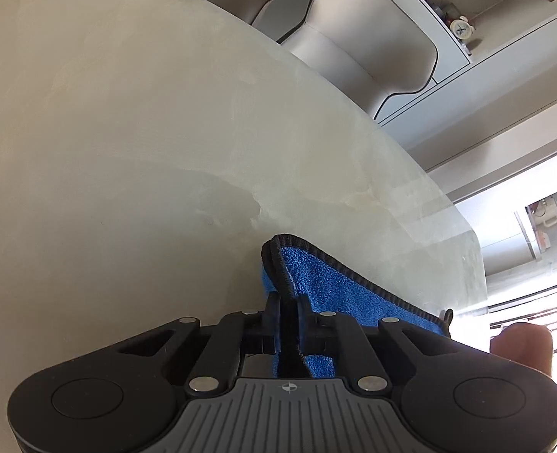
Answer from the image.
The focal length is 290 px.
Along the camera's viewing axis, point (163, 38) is 8.2 in out.
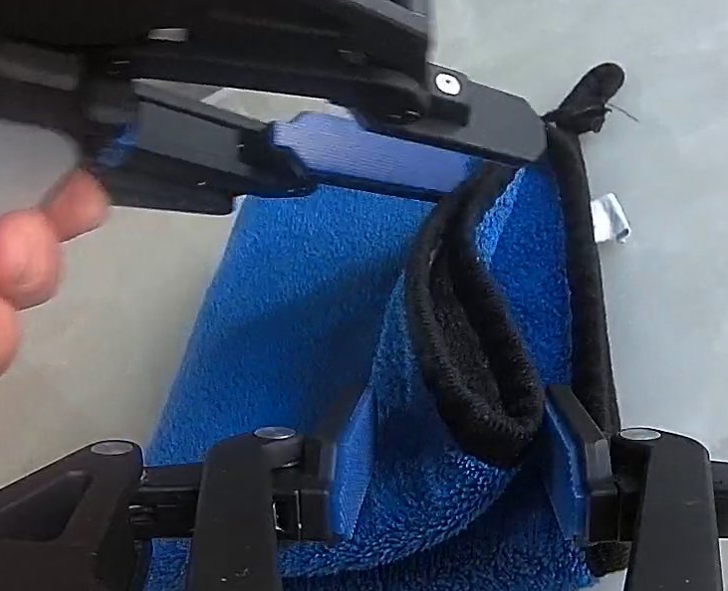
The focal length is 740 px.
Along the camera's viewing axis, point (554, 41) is 13.3 in out.
